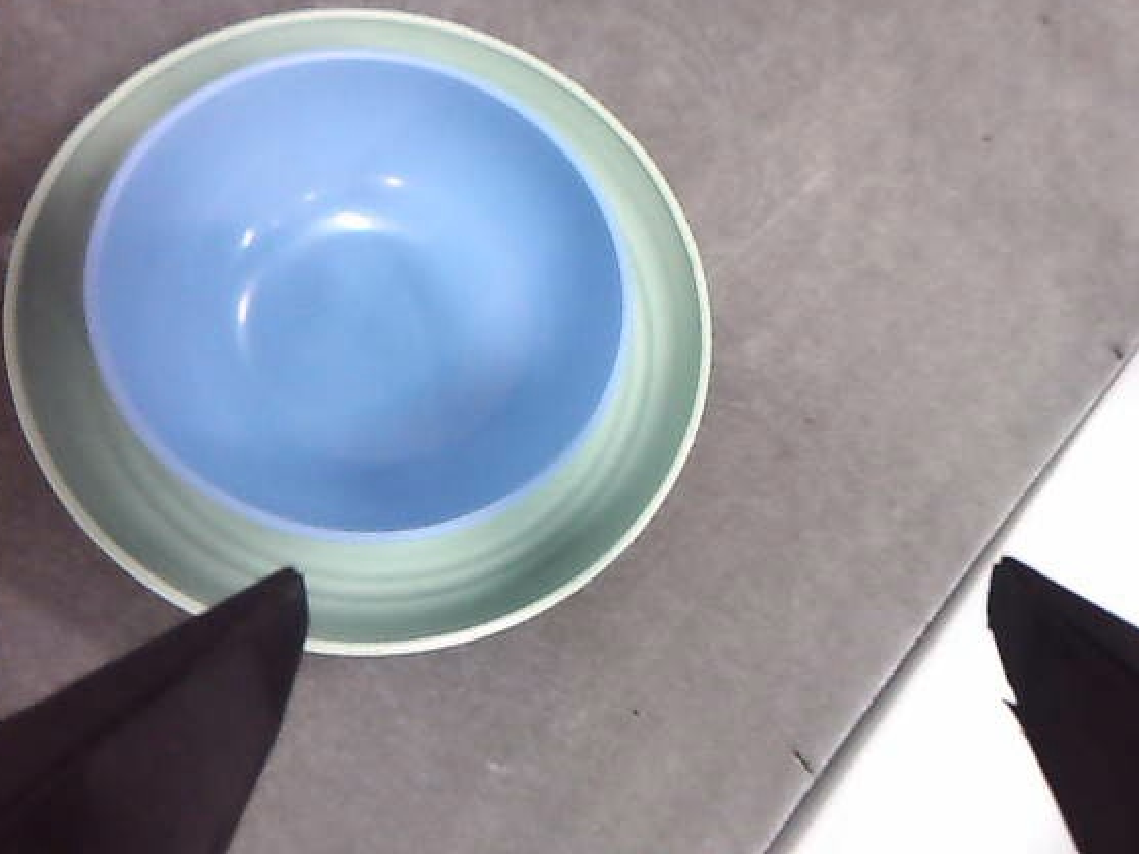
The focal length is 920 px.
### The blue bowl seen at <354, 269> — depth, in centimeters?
29.8

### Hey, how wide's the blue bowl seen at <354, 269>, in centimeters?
14.1

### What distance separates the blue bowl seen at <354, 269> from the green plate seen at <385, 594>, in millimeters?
103

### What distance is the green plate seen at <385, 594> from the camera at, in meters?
0.274

